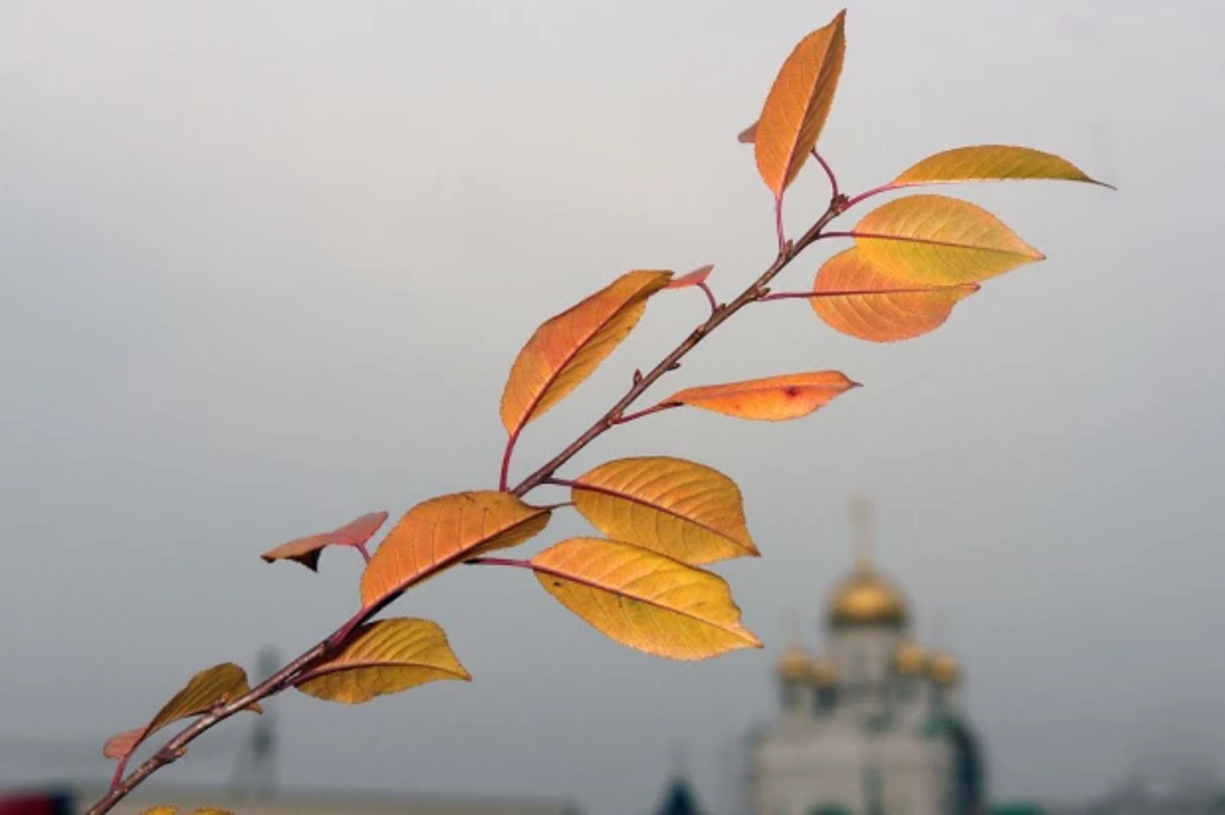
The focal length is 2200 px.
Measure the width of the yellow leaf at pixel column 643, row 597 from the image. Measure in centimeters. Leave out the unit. 3.1
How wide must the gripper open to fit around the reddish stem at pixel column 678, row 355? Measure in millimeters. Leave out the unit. 4
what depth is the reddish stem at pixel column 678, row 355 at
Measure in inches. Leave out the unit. 28.6
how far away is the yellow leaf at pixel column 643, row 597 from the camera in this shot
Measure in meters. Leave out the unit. 0.706
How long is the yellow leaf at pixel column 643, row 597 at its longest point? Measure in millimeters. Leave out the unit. 78
